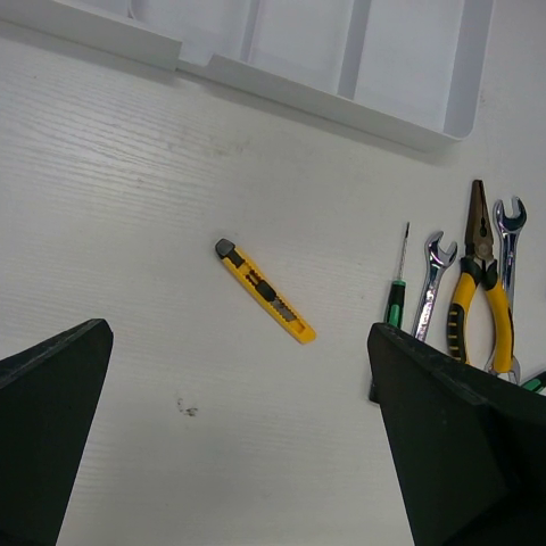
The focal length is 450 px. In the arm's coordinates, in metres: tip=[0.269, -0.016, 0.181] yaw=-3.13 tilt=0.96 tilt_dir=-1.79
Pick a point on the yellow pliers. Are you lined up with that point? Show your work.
Yellow pliers: pixel (477, 273)
Spot straight below the gripper: (173, 314)
Error right in the image: about 0.245 m
Error up in the image: about 0.032 m
Image right, in the arm's axes = (cos(yaw), sin(yaw)) = (cos(-3.13), sin(-3.13)) = (-1.000, -0.012)
Image up, in the arm's axes = (-sin(yaw), cos(yaw)) = (0.012, -1.000)
Move = error right * image right + error up * image up = 0.245 * (-1.000, -0.012) + 0.032 * (0.012, -1.000) = (-0.245, -0.035) m
Target = tip + move = (0.269, -0.016) + (-0.245, -0.035) = (0.024, -0.051) m
Distance to move = sqrt((-0.245)^2 + (-0.035)^2) = 0.247 m
Lined up (within 0.02 m)? 0.247 >= 0.02, so no
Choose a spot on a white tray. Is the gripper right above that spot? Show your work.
White tray: pixel (390, 68)
Spot straight below the gripper: (173, 314)
Error right in the image: about 0.168 m
Error up in the image: about 0.196 m
Image right, in the arm's axes = (cos(yaw), sin(yaw)) = (cos(-3.13), sin(-3.13)) = (-1.000, -0.012)
Image up, in the arm's axes = (-sin(yaw), cos(yaw)) = (0.012, -1.000)
Move = error right * image right + error up * image up = 0.168 * (-1.000, -0.012) + 0.196 * (0.012, -1.000) = (-0.166, -0.198) m
Target = tip + move = (0.269, -0.016) + (-0.166, -0.198) = (0.103, -0.214) m
Distance to move = sqrt((-0.166)^2 + (-0.198)^2) = 0.258 m
Lined up (within 0.02 m)? 0.258 >= 0.02, so no
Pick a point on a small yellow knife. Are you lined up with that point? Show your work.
Small yellow knife: pixel (236, 261)
Spot straight below the gripper: (173, 314)
Error right in the image: about 0.041 m
Error up in the image: about 0.038 m
Image right, in the arm's axes = (cos(yaw), sin(yaw)) = (cos(-3.13), sin(-3.13)) = (-1.000, -0.012)
Image up, in the arm's axes = (-sin(yaw), cos(yaw)) = (0.012, -1.000)
Move = error right * image right + error up * image up = 0.041 * (-1.000, -0.012) + 0.038 * (0.012, -1.000) = (-0.041, -0.038) m
Target = tip + move = (0.269, -0.016) + (-0.041, -0.038) = (0.228, -0.054) m
Distance to move = sqrt((-0.041)^2 + (-0.038)^2) = 0.056 m
Lined up (within 0.02 m)? 0.056 >= 0.02, so no
